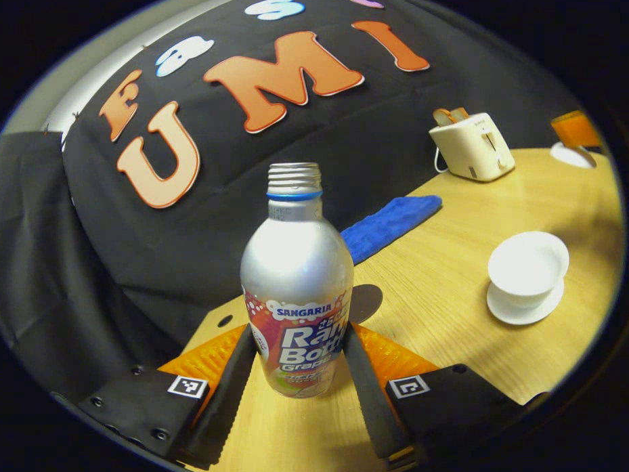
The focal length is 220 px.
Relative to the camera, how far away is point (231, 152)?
1.569 feet

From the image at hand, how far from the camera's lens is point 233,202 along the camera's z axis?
528 mm

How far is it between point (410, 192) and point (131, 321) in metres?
1.048

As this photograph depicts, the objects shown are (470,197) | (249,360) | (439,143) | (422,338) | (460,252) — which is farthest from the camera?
(439,143)

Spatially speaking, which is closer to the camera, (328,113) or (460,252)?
(460,252)

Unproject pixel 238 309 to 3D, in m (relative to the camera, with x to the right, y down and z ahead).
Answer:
(-0.203, 0.227, 0.533)

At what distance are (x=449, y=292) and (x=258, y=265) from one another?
224mm

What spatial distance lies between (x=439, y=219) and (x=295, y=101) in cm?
45.0

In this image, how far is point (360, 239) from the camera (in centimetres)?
44.0

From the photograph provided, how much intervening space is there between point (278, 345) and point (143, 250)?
0.685 metres

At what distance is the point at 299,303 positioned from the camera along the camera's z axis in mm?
88

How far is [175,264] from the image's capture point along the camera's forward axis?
0.569 m

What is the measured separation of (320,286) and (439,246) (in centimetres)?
29.1

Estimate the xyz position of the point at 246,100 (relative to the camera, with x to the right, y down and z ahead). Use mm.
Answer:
(-159, -385, 421)

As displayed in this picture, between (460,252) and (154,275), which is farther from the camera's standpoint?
(154,275)

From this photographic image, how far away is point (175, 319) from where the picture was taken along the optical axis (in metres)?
0.628

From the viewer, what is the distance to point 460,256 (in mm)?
254

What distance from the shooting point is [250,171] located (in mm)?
503

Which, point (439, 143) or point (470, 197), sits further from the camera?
point (439, 143)

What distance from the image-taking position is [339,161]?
0.526 metres

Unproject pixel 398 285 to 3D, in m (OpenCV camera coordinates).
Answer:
(0.117, 0.077, 0.277)

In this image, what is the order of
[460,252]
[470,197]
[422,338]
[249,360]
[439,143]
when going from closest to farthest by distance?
[249,360], [422,338], [460,252], [470,197], [439,143]
